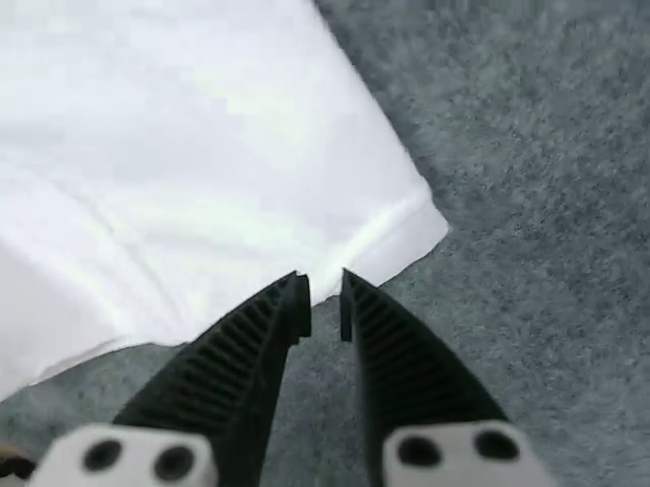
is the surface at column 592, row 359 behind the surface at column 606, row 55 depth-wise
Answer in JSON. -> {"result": true}
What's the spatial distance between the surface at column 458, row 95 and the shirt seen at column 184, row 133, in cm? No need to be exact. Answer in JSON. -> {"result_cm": 11}
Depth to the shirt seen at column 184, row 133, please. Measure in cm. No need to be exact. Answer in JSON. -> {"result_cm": 18}
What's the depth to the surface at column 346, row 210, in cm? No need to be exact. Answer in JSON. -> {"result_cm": 20}
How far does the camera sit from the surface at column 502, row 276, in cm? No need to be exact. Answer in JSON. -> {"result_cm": 21}
